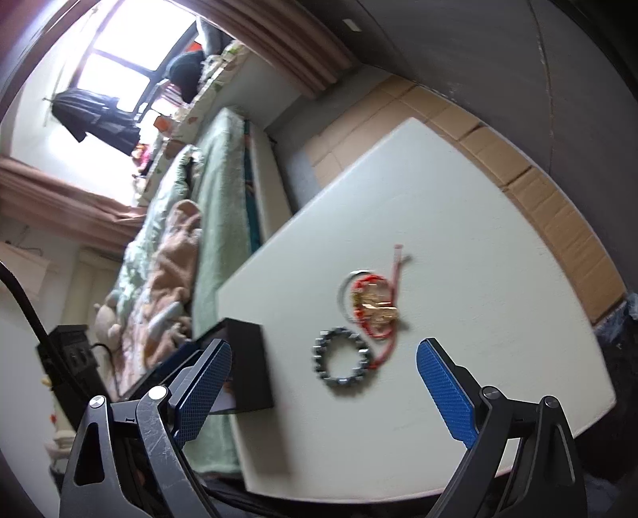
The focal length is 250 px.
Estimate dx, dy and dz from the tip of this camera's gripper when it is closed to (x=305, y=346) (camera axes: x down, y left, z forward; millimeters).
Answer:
(44, 20, 138)

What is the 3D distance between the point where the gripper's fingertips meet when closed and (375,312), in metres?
0.102

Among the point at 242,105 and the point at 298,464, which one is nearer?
the point at 298,464

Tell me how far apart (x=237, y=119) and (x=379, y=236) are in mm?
1354

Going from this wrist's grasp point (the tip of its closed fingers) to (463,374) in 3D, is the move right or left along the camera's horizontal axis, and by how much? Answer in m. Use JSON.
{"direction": "right", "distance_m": 0.051}

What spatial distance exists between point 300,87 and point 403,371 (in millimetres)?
1615

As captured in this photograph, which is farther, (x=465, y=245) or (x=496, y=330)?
(x=465, y=245)

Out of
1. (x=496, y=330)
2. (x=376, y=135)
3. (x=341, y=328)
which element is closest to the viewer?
(x=496, y=330)

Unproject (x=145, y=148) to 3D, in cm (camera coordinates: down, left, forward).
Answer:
(-131.9, 184.6, 180.7)

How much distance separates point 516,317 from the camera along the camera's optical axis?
0.447ft

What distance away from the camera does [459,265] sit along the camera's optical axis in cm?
17.9

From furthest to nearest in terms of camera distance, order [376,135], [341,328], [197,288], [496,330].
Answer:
[376,135] > [197,288] > [341,328] > [496,330]

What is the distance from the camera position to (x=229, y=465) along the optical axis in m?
0.288

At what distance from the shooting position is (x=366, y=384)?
206 mm

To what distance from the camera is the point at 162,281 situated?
53.9 centimetres

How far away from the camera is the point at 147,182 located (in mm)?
1498

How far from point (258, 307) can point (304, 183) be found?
0.939 metres

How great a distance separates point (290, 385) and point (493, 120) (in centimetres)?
89.6

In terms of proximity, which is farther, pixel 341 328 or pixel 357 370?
pixel 341 328

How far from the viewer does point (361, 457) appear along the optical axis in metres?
0.179

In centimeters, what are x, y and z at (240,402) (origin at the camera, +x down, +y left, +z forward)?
(14.2, 9.2, 23.6)

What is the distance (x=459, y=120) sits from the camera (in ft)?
2.164

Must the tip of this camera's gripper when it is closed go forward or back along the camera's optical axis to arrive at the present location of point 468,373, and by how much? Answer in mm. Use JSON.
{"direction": "back", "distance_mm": 54}

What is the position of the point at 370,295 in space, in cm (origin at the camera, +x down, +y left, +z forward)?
(1.9, -4.5, 23.0)

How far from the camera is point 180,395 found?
0.218 feet

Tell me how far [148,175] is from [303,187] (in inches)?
57.42

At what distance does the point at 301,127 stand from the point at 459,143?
1.046 metres
